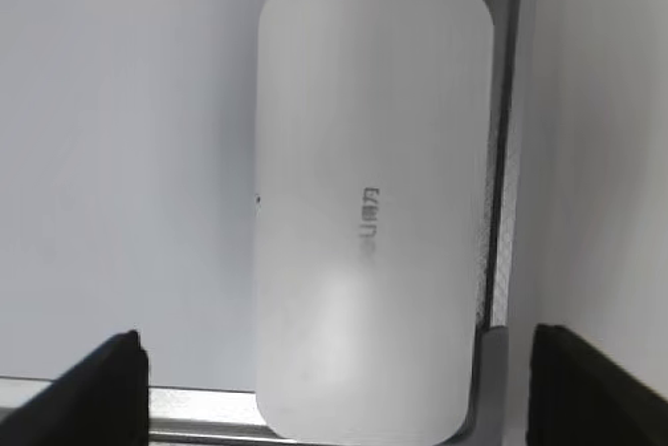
Tell me how to nudge the arm so it's aiming right at the eraser at 371,207. Use metres. Answer in a sentence.
Move 0.011m to the right and 0.006m up.
What is the forward (approach-axis) distance from the jaw tips to the eraser at 371,207 (metres)? Tell me briefly.
Approx. 0.065m.
